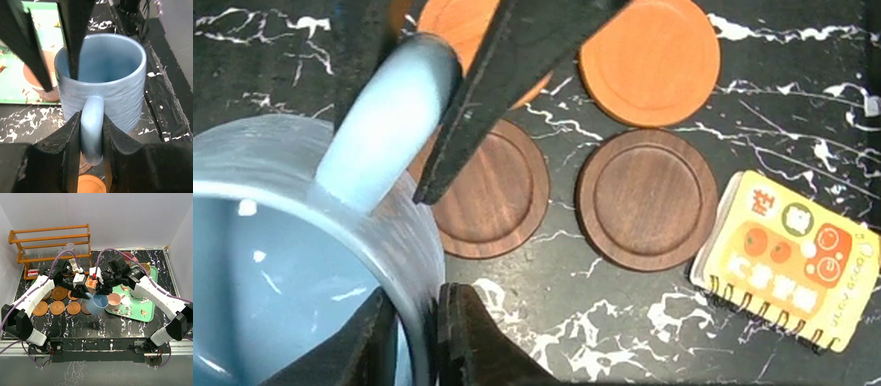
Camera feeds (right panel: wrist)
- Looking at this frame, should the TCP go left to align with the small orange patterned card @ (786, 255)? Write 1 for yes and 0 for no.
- 0
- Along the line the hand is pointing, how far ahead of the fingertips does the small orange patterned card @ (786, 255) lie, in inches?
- Roughly 5.3 inches ahead of the tips.
